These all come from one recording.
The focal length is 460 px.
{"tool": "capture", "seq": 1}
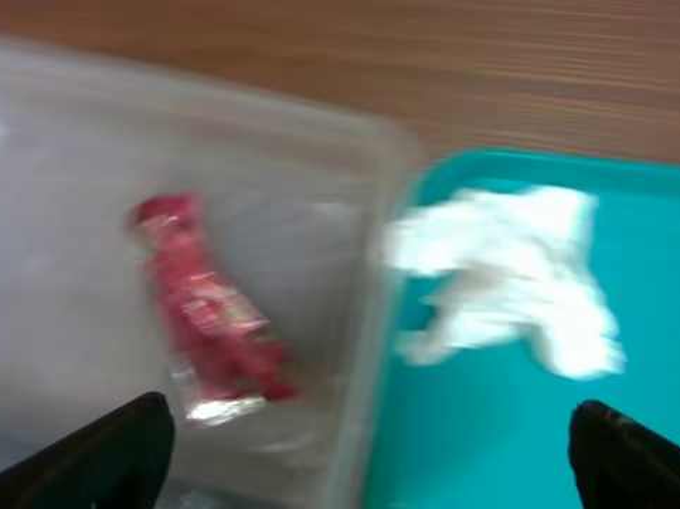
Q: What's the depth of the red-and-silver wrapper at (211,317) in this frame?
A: 27.0 cm
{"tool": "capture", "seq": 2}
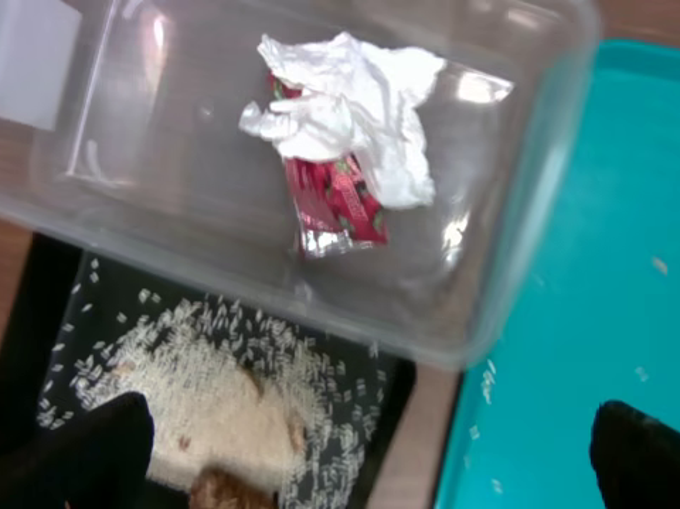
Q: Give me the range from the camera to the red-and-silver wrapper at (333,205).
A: 29.4 cm
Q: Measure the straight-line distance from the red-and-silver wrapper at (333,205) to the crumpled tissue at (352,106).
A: 6.2 cm
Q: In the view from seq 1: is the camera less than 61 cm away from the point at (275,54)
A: Yes
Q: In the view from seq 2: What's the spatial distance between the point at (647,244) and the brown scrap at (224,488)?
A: 34.2 cm
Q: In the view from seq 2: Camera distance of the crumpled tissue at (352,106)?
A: 27.0 cm
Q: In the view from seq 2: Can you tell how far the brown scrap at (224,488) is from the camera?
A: 34.0 cm
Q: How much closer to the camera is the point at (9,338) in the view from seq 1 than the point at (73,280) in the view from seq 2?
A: 5.7 cm
